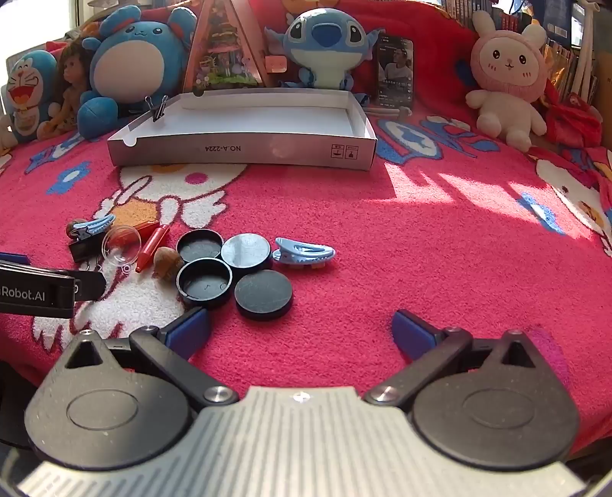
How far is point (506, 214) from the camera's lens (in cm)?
23.7

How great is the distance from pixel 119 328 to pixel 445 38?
2.221ft

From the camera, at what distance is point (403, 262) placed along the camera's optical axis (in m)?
0.19

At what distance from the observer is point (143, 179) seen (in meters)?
0.26

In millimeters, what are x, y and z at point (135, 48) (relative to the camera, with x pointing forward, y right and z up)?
(361, -301, 353)

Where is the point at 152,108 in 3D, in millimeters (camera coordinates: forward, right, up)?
(353, -226, 205)

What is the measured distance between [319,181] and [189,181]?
0.409ft

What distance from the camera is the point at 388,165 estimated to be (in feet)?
0.97

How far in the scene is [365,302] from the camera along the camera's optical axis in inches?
6.39

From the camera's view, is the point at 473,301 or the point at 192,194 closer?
the point at 473,301

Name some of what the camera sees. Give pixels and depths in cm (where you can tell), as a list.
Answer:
- blanket [440,184]: 26.9 cm
- binder clip [159,109]: 35.7 cm
- shallow white box [245,147]: 26.8 cm
- clear plastic cup [121,245]
- phone [396,73]: 46.6 cm
- pink bunny plush [507,80]: 36.2 cm

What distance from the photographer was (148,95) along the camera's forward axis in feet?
1.41

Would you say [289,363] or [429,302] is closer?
[289,363]

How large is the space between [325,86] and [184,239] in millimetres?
383

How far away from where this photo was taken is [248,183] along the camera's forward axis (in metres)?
0.26

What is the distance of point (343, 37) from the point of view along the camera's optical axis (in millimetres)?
374

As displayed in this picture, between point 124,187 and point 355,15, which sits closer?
point 124,187

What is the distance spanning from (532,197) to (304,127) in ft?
1.04
